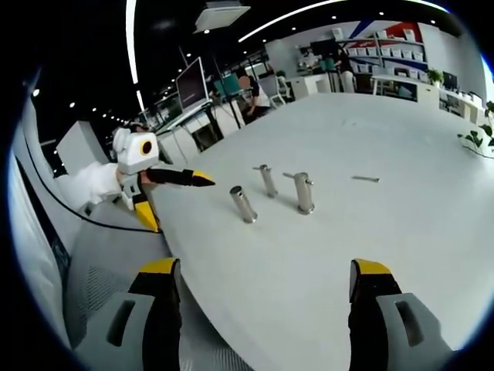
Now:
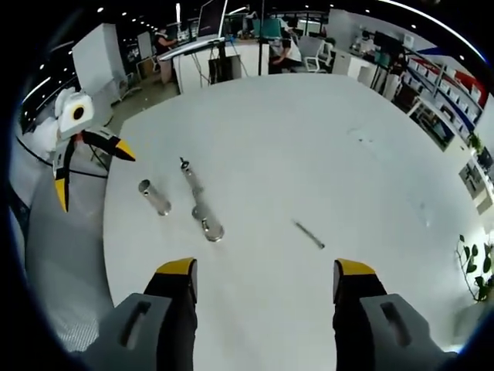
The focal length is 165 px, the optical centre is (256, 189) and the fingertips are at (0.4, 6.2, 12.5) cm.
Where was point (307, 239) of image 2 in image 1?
[365, 182]
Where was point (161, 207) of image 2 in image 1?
[250, 214]
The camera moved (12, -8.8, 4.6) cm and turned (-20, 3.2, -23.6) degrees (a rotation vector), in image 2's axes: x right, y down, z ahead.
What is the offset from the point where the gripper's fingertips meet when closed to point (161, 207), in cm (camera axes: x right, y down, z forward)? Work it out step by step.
Same point in image 1: (250, 214)
Lens distortion: too large to triangulate
Depth by eye ≈ 20.6 cm
Right of the camera ≈ -13.5 cm
Down from the camera ≈ 2.6 cm
From the fingertips = (right, down, depth) − fingertips = (-13.5, 2.6, 20.6) − (0.4, 6.2, 12.5) = (-13.9, -3.6, 8.1) cm
Would the fingertips close on that exact spot? no
